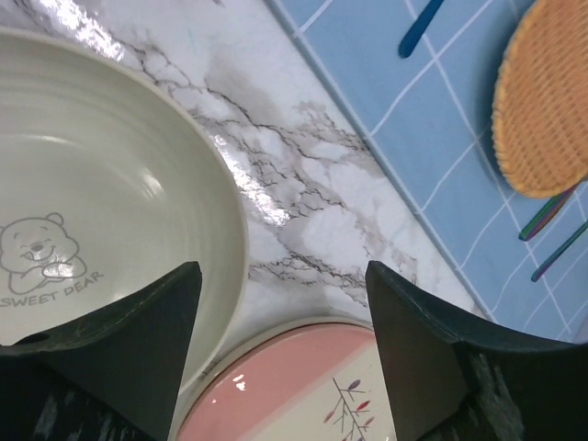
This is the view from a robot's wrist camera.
How far are the fingers' ends from the white bowl at <119, 192> (centimeters)? No need to be exact.
10 centimeters
Left or right: which way must the jaws travel to line up with the plate at <307, 380>?
Right
